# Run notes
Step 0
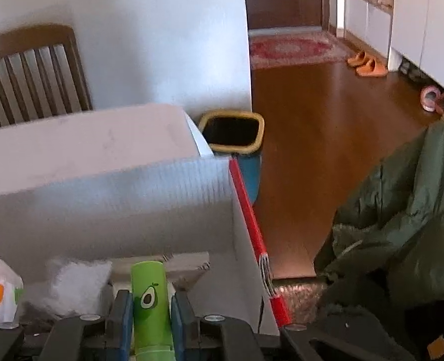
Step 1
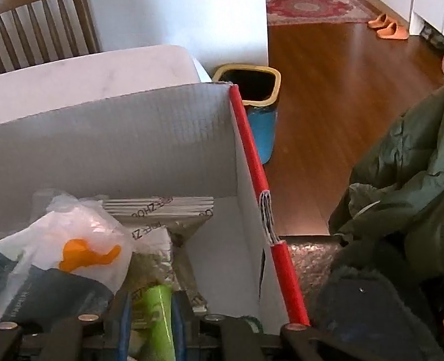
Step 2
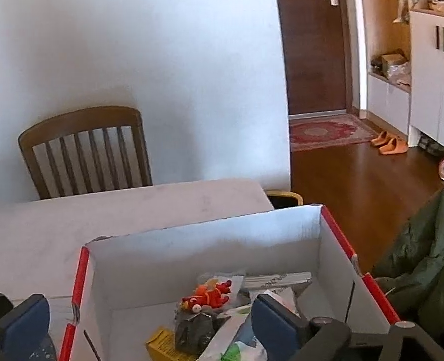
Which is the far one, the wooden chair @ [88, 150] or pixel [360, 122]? Pixel [360, 122]
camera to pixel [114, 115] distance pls Approximately 4.0 feet
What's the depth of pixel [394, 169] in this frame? Approximately 7.5 feet
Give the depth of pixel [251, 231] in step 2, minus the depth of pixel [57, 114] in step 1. 0.6 feet
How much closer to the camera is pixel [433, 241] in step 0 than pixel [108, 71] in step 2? 2.6 feet
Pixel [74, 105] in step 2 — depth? Approximately 4.3 feet
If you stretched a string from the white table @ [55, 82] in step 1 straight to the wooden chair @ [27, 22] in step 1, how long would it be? Approximately 2.4 feet
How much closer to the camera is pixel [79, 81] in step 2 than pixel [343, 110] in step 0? 2.3 feet
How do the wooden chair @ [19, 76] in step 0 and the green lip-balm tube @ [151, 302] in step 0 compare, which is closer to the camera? The green lip-balm tube
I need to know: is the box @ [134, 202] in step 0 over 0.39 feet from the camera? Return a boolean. True
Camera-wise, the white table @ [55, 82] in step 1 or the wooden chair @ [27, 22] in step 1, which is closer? The white table
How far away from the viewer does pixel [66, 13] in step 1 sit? Approximately 3.2 feet
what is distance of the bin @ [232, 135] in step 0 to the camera Approximately 4.5 feet
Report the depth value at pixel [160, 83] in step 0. Approximately 4.2 feet
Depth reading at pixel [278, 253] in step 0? Approximately 4.2 feet
